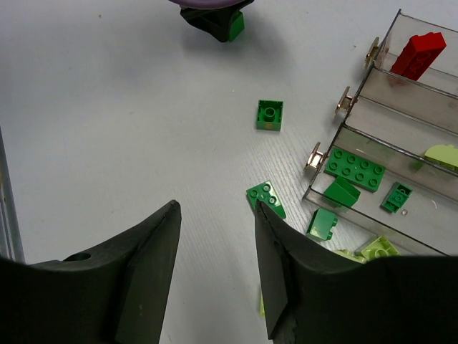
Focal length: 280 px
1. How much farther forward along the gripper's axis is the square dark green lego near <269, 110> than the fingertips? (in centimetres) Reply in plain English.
Estimated 21.3 centimeters.
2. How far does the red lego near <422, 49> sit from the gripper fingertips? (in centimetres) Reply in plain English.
Around 30.9 centimeters, I'd say.
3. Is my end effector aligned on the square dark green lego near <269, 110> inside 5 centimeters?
no
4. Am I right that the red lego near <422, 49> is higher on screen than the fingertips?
Yes.
